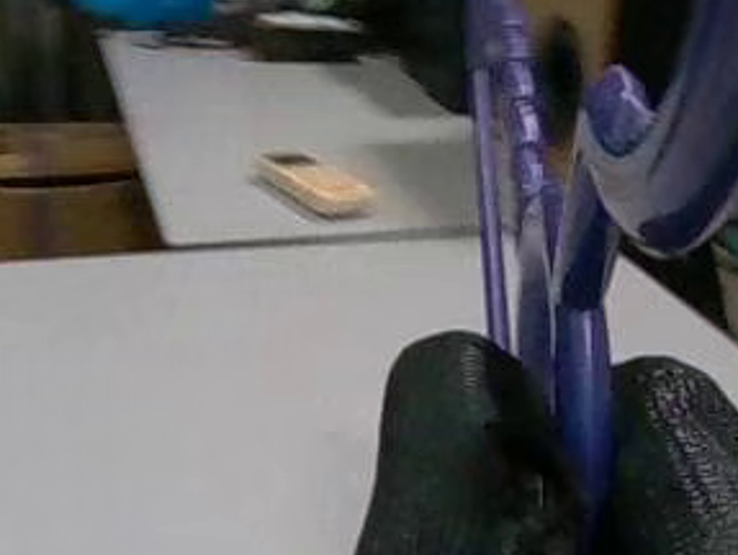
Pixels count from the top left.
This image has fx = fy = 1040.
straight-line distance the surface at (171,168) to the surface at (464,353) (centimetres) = 83.2
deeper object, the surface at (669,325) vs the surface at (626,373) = surface at (669,325)
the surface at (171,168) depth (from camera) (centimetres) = 89.2
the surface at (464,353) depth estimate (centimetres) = 8.3
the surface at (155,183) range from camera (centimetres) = 85.4
